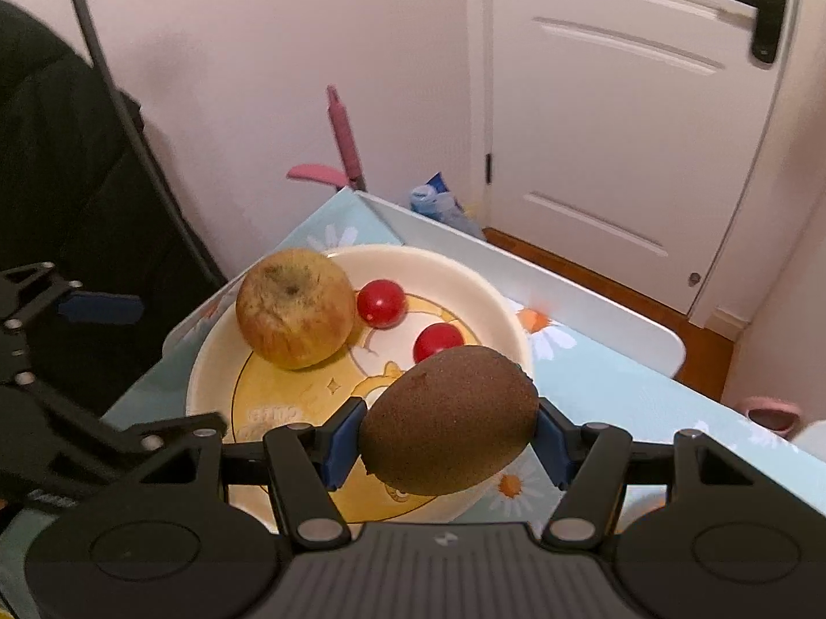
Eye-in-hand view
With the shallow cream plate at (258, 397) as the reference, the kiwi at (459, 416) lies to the right in the picture.
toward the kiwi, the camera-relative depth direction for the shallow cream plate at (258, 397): closer
